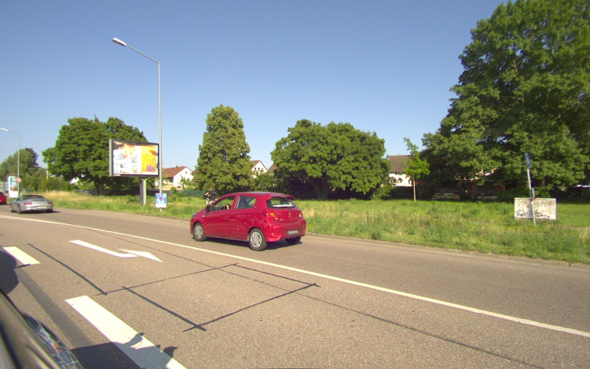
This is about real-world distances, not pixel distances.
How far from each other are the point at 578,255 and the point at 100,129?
230 feet

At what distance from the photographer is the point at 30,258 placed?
22.4 feet

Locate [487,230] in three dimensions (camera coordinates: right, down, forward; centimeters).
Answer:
(625, 146, 972)

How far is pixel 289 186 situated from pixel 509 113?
1208 inches

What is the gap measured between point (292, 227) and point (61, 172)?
2366 inches

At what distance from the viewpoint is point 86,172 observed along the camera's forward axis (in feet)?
184

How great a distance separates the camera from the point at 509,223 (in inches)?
502

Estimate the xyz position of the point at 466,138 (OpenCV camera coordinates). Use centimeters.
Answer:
(1807, -449, 3152)

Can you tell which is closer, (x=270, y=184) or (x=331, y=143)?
(x=331, y=143)

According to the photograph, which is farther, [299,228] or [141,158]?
[141,158]

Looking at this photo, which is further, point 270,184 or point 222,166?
point 270,184

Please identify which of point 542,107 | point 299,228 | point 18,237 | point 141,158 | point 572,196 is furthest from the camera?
point 572,196

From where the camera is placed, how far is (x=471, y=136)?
31288mm

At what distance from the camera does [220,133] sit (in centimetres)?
4769

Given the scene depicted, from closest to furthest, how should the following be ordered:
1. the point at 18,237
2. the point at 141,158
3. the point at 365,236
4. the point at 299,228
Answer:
the point at 299,228 → the point at 365,236 → the point at 18,237 → the point at 141,158

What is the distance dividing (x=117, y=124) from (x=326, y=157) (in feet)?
147

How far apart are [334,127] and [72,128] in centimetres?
4918

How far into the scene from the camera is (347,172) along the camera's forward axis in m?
36.3

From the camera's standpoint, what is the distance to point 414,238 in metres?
8.75

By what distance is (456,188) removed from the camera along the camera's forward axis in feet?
138

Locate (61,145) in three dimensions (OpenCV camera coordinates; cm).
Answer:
(-3849, -620, 5151)

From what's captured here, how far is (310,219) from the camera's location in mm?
6805

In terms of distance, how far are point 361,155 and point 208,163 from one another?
24.1 metres
